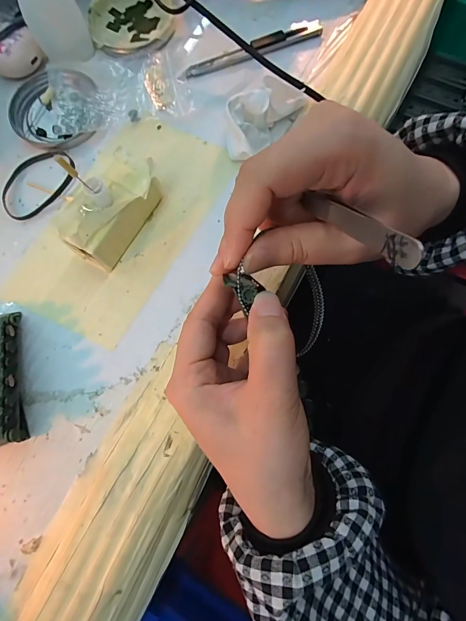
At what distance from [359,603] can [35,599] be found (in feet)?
0.65

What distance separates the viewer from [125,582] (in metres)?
0.20

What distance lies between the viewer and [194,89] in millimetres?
309

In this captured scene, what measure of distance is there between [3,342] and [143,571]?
182mm

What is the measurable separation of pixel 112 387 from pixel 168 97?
10.02 inches

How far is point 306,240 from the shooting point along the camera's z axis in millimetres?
155

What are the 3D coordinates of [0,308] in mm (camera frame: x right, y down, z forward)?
(-179, 0, 261)

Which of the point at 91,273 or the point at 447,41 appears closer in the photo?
the point at 91,273

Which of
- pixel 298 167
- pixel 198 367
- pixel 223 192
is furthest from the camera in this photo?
pixel 223 192

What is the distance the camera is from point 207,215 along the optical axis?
27.3 cm

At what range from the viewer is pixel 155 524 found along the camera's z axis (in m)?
0.21

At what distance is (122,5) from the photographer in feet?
1.13

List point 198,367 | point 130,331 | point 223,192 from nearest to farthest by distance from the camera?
point 198,367 → point 130,331 → point 223,192

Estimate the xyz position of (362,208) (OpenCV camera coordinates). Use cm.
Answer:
(6.1, -4.7, 15.2)

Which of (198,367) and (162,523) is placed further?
(162,523)

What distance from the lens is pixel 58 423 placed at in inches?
9.28

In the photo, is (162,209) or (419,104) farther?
(419,104)

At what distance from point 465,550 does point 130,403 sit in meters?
0.26

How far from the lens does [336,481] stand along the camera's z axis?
0.18 meters

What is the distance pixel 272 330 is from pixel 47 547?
0.22m

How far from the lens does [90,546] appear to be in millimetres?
204

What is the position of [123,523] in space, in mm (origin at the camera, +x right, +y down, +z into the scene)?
(-71, 139, 206)

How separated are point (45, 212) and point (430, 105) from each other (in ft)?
2.04
